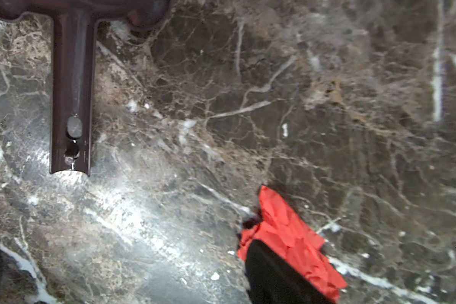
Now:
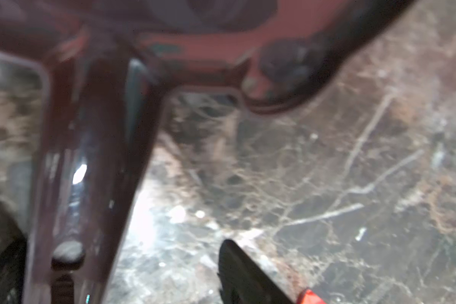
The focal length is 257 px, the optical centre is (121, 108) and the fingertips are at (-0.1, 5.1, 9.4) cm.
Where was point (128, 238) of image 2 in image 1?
[107, 122]
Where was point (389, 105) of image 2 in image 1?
[245, 28]
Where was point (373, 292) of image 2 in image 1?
[342, 201]
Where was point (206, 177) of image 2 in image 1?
[143, 80]
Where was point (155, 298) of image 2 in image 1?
[135, 175]
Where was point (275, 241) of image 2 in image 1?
[209, 131]
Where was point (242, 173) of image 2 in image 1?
[164, 77]
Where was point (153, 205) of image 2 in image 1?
[116, 99]
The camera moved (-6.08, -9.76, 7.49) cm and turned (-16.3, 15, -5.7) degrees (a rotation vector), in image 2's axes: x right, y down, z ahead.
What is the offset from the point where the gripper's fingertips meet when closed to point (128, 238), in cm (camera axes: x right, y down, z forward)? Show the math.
Match in image 1: (107, 122)
Lens distortion: small
With the camera's turn undone = (107, 122) rotated by (16.3, -15, 5.7) degrees = (38, 41)
Parallax in y = 41 − 238 = -197 px
Pixels from centre = 41 − 108 = -67 px
Depth = (focal length × move down − pixels from centre × move ahead) ÷ parallax = (257 × (-9.76) − (-67) × 7.49) ÷ (-197) = (-2508.32 − (-501.83)) ÷ (-197) = -2006.49 ÷ (-197) = 10.2 cm
Right of the camera ≈ 0.3 cm
Down from the camera ≈ 4.9 cm
Offset = (right, down, depth) − fingertips = (0.3, 4.9, 10.2) − (-0.1, 5.1, 9.4) = (0.4, -0.2, 0.8) cm
Between the fingers? maybe
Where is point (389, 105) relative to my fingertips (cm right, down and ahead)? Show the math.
Match in image 1: (245, 28)
Lens distortion: small
With the camera's turn undone = (245, 28) rotated by (16.3, -15, 5.7) degrees = (191, -39)
Parallax in x = 191 − 389 = -198 px
Pixels from centre = 191 − 121 = 70 px
Depth = (focal length × move right − pixels from centre × move ahead) ÷ parallax = (257 × (-6.08) − 70 × 7.49) ÷ (-198) = (-1562.56 − 524.3) ÷ (-198) = -2086.86 ÷ (-198) = 10.5 cm
Right of the camera = (x − centre x) × depth ÷ focal length = (389 − 121) × 10.5 ÷ 257 = 10.9 cm
Down from the camera = (y − centre y) × depth ÷ focal length = (105 − 108) × 10.5 ÷ 257 = -0.1 cm
Offset = (right, down, depth) − fingertips = (10.9, -0.1, 10.5) − (-0.1, 5.1, 9.4) = (11.0, -5.2, 1.1) cm
Between the fingers? no
